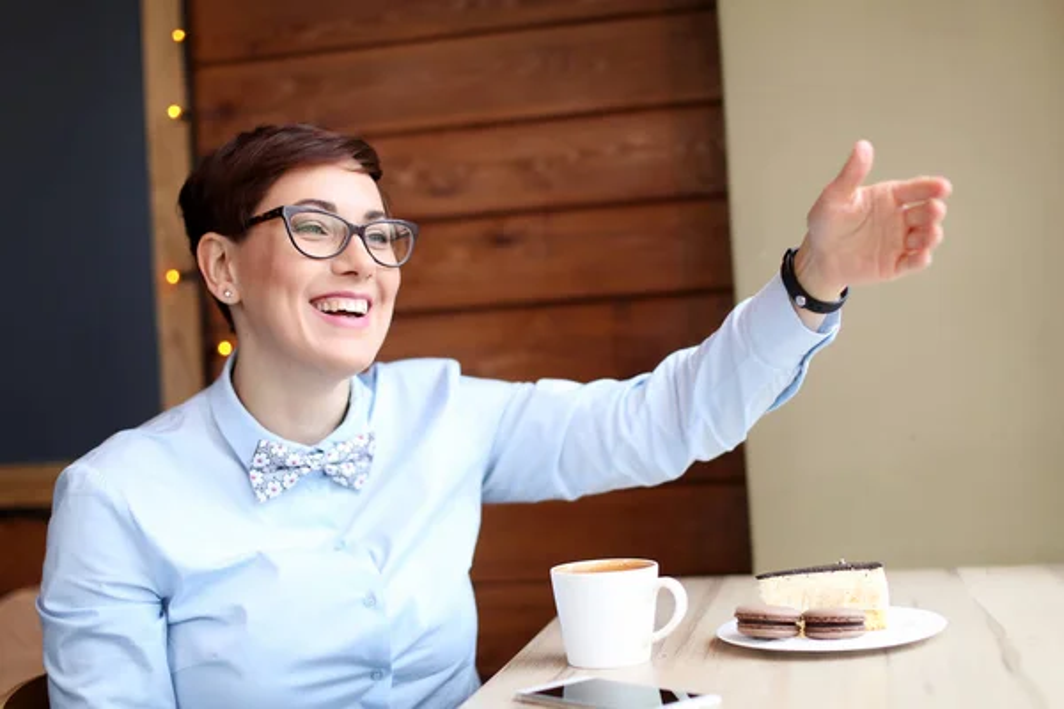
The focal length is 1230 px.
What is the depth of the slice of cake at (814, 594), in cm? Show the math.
Endpoints: (758, 595), (890, 596)
Physical span ≈ 13.8 cm
Apparent span = √((890 − 758)² + (596 − 595)²) = 132 px
Distance from the camera = focal length × physical span ÷ apparent span = 1230 × 13.8 ÷ 132 = 128.6 cm
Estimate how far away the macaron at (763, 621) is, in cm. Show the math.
Endpoints: (735, 620), (801, 623)
Physical span ≈ 6.4 cm
Apparent span = √((801 − 735)² + (623 − 620)²) = 66 px
Distance from the camera = focal length × physical span ÷ apparent span = 1230 × 6.4 ÷ 66 = 119.3 cm
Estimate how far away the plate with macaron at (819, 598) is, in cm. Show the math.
Endpoints: (719, 626), (946, 626)
Physical span ≈ 22.9 cm
Apparent span = 946 − 719 = 227 px
Distance from the camera = focal length × physical span ÷ apparent span = 1230 × 22.9 ÷ 227 = 124.1 cm
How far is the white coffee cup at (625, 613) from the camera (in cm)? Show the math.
Endpoints: (555, 607), (687, 607)
Physical span ≈ 13.1 cm
Apparent span = 687 − 555 = 132 px
Distance from the camera = focal length × physical span ÷ apparent span = 1230 × 13.1 ÷ 132 = 122.1 cm
